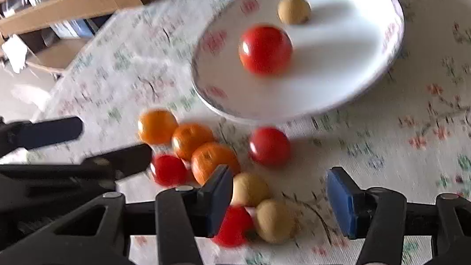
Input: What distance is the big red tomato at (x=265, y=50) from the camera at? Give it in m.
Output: 0.255
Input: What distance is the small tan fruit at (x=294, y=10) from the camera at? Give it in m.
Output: 0.293
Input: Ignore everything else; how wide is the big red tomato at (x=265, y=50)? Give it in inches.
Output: 1.7
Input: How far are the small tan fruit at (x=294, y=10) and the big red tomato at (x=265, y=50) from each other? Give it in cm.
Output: 6.2
